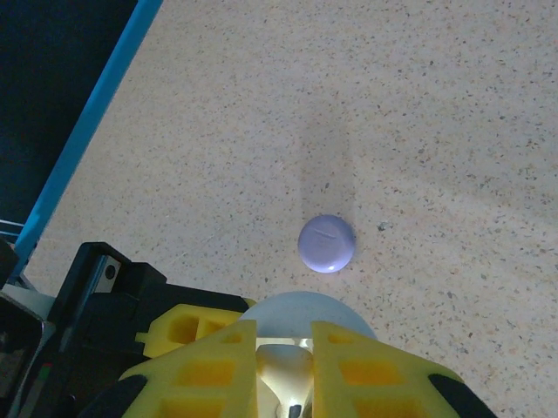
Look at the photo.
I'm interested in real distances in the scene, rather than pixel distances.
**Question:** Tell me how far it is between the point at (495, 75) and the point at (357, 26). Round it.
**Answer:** roughly 14 cm

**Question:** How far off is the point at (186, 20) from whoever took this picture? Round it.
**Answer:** Maybe 48 cm.

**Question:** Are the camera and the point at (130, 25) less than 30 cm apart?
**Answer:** No.

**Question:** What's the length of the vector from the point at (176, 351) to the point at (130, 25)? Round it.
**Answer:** Looks like 66 cm.

